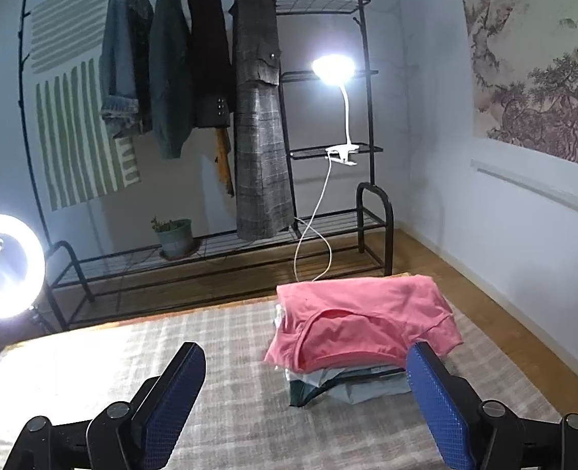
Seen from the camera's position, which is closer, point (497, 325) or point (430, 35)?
point (497, 325)

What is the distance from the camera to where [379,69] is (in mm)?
1372

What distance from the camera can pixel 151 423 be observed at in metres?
0.07

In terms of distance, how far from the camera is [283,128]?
1.09 m

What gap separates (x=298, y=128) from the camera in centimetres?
143.5

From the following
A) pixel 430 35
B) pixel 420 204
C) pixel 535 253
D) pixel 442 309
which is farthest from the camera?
pixel 420 204

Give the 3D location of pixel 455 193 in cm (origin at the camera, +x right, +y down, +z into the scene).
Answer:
(70.9, -19.1, 119.9)

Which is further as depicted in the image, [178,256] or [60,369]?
[178,256]

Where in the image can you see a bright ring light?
[0,265]

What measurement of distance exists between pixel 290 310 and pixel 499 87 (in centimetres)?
98.1

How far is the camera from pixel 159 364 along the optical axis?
0.49 metres

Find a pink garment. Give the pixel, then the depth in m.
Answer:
[358,321], 0.445 m

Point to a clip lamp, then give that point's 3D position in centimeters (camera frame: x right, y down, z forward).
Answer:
(332,68), at (11.7, -47.7, 79.5)

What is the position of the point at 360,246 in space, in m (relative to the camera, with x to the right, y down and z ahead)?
(0.347, 0.056, 1.500)

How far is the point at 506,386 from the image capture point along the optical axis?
0.35 metres

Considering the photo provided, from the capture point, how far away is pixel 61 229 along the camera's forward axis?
135.6cm

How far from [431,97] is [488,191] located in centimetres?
52.4

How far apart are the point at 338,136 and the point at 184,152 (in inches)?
29.27

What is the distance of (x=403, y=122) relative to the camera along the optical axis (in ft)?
4.88

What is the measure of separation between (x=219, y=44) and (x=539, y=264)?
1.20 m
